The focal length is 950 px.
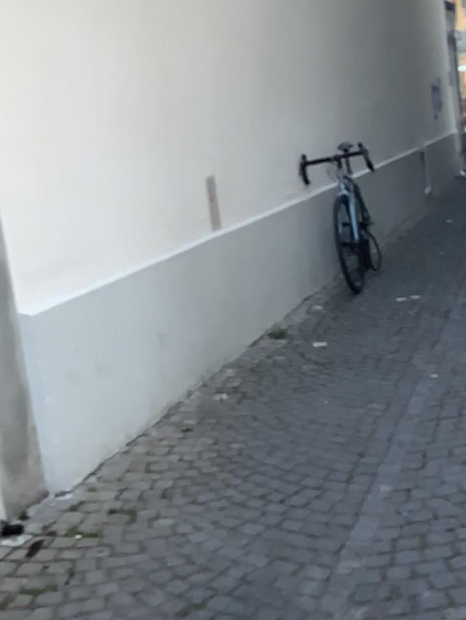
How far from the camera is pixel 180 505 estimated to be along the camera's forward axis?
10.5 ft

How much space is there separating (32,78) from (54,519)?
155cm

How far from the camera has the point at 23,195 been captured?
3342 millimetres

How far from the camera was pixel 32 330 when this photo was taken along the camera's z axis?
131 inches

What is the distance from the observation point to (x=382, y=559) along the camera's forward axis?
2693mm

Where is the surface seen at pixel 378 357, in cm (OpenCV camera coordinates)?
(73, 24, 481)

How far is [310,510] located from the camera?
3.09 metres

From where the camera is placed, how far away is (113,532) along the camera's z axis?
303cm

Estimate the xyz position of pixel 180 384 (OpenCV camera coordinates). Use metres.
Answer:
(-0.24, 0.34, 4.48)

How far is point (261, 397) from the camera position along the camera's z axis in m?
4.33

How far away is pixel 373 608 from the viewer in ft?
8.00

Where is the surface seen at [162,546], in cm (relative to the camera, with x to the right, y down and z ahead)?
(-21, 70, 291)

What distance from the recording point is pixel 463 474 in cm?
319
